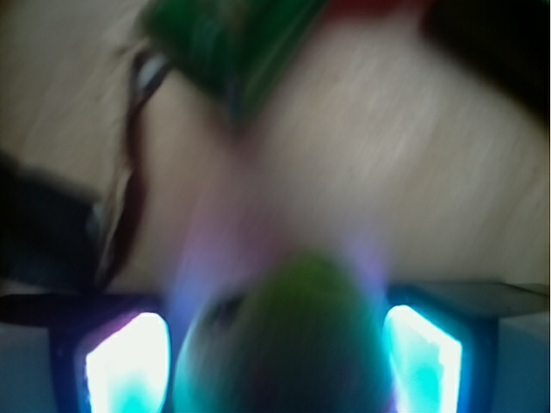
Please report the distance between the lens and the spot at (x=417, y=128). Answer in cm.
6.9 centimeters.

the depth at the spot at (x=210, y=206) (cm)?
7.5 centimeters.

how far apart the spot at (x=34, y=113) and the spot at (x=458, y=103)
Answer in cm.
11.6 centimeters.

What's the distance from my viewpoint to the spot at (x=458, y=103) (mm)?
67 millimeters.

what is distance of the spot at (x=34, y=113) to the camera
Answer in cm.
7.7 centimeters.

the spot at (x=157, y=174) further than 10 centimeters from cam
No.

